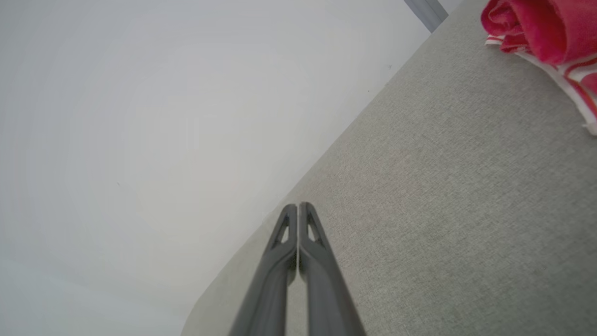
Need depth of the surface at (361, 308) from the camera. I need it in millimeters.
About 199 mm.
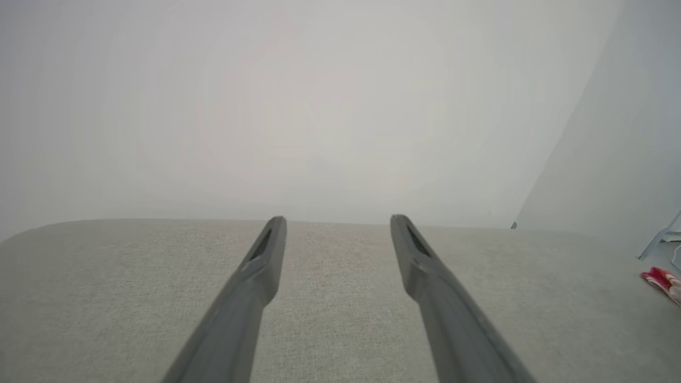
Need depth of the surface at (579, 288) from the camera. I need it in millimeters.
About 322 mm.
